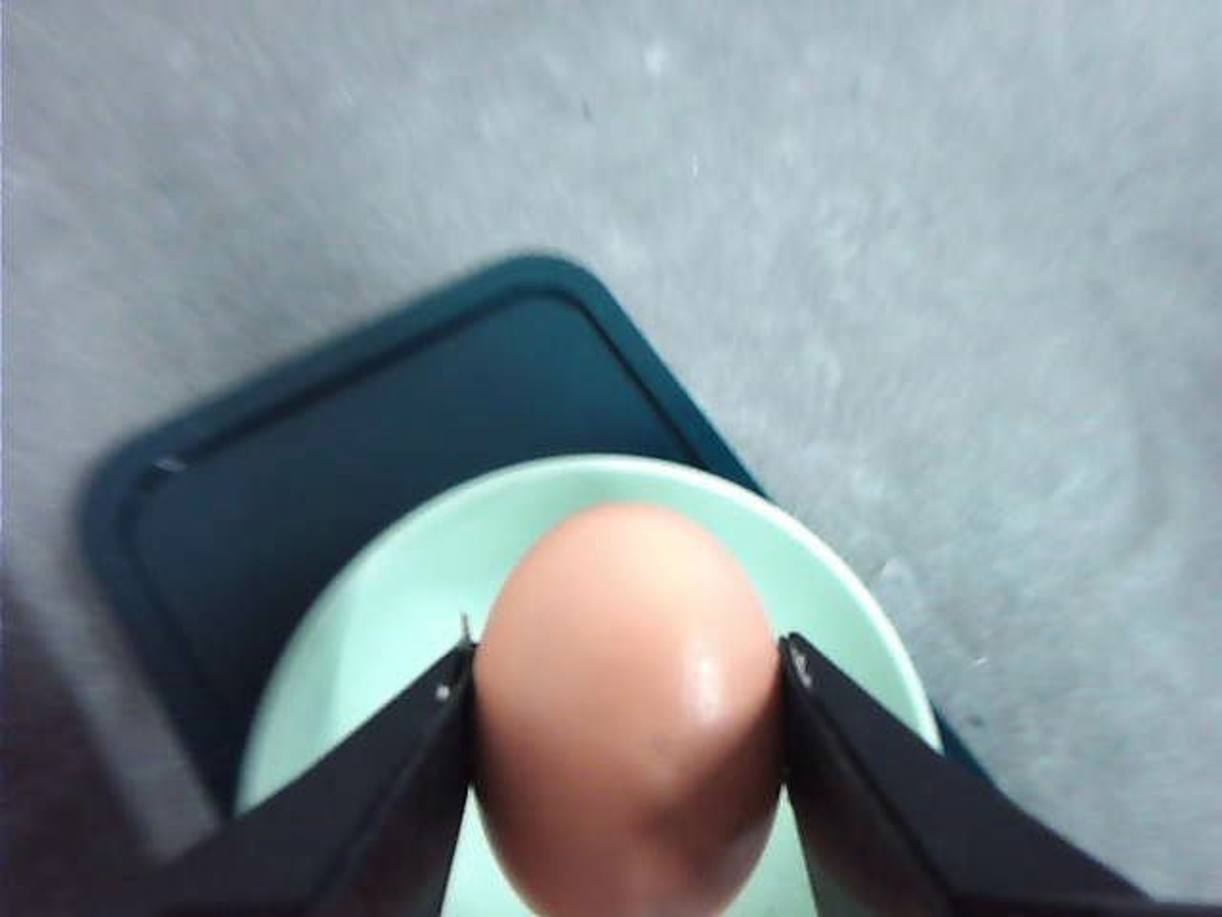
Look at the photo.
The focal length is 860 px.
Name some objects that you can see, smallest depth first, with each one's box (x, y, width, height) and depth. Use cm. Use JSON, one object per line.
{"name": "light green plate", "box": [239, 455, 700, 462], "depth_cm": 19.2}
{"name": "dark blue tray", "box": [82, 258, 678, 552], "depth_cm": 23.4}

